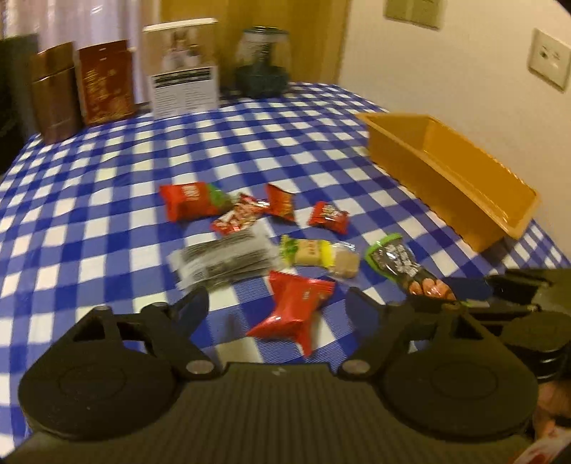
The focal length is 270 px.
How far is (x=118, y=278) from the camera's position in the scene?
7.87 inches

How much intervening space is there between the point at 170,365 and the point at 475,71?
613 mm

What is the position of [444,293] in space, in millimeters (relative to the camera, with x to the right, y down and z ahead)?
(134, 54, 178)

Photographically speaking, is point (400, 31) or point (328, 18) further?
point (328, 18)

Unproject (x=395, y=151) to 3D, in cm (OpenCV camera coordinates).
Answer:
(15.3, -9.7, 31.5)

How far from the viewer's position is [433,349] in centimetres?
6.1

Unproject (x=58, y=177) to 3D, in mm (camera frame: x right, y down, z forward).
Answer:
(-331, -73, 298)

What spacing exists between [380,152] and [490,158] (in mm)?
213

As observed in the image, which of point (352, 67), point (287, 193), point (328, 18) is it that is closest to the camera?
point (287, 193)

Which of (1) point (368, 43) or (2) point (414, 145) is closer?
(2) point (414, 145)

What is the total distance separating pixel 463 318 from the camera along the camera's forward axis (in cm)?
7.6

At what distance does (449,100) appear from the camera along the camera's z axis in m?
0.433

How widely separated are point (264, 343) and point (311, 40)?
73.7 centimetres

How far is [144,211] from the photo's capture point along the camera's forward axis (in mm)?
264

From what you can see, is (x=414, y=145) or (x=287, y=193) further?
(x=414, y=145)

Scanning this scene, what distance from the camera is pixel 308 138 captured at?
1.362 feet

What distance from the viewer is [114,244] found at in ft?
0.739

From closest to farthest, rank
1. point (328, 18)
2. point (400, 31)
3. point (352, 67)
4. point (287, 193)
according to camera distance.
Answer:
1. point (287, 193)
2. point (400, 31)
3. point (328, 18)
4. point (352, 67)

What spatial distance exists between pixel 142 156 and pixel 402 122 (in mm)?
414

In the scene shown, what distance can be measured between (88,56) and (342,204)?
51.2 centimetres

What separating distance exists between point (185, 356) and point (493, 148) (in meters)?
0.575

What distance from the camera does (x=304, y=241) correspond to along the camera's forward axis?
235 millimetres

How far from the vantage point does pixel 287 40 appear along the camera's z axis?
0.479 meters
